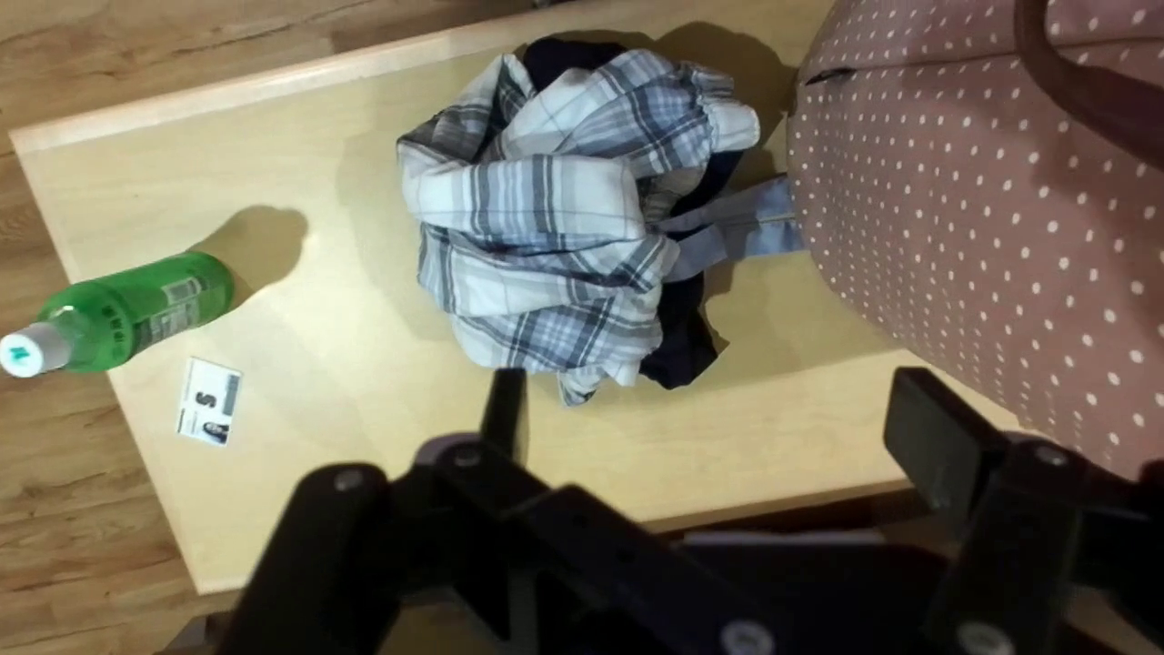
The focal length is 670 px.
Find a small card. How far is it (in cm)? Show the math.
Location: (209, 401)
Edges: (181, 396), (233, 408)
Apparent size = √((233 − 181)² + (408 − 396)²) = 53 px
Real size ≈ 5.2 cm
Distance = focal length × real size / apparent size = 670 × 5.2 / 53 = 65.7 cm
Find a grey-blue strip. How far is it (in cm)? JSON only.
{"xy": [751, 218], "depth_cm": 59.7}
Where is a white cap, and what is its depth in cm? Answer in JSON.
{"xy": [33, 349], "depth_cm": 43.3}
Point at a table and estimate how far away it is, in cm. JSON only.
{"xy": [269, 468], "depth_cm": 68.4}
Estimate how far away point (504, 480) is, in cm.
11.0
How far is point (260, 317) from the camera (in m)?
0.640
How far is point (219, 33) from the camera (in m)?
1.007
